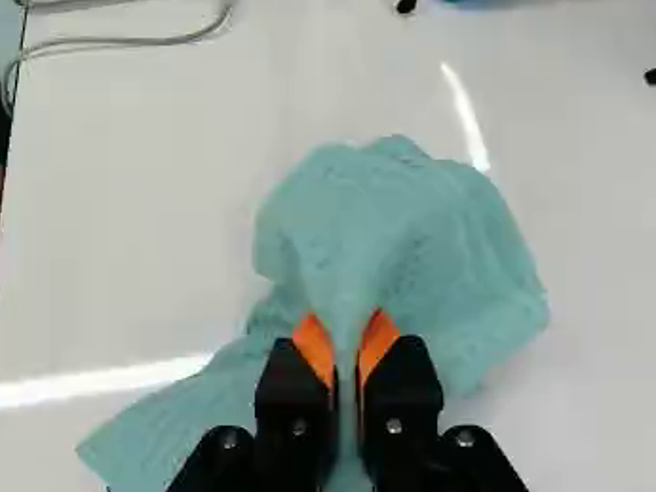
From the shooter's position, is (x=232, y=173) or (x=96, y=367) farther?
(x=232, y=173)

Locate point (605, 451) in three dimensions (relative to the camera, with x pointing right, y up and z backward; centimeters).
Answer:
(14.2, -10.5, -22.6)

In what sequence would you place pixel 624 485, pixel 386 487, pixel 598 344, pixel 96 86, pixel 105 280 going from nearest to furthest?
pixel 386 487 → pixel 624 485 → pixel 598 344 → pixel 105 280 → pixel 96 86

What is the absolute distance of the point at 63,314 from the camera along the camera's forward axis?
0.864 ft

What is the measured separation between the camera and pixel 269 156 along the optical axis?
300mm

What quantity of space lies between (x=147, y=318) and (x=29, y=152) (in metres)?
0.149

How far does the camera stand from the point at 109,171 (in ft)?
0.982

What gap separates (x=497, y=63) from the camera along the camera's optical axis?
325mm

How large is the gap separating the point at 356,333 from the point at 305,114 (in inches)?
8.04

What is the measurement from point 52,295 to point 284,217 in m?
0.173

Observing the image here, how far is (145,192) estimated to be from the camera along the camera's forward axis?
0.292 metres

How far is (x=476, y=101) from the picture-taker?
31.3cm

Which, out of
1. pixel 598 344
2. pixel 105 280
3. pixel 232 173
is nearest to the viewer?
pixel 598 344

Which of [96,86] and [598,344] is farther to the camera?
[96,86]

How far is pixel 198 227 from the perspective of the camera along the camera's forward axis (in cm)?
28.2

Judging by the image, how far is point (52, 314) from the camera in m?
0.264

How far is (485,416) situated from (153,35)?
1.134ft

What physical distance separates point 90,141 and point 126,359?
0.502 feet

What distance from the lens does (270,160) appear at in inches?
11.77

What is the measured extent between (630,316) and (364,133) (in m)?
0.195

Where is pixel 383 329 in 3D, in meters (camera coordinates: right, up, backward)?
(0.018, -0.027, -0.147)

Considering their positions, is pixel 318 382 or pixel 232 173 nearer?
pixel 318 382

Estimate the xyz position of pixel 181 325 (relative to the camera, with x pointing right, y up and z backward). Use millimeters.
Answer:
(-82, -45, -258)
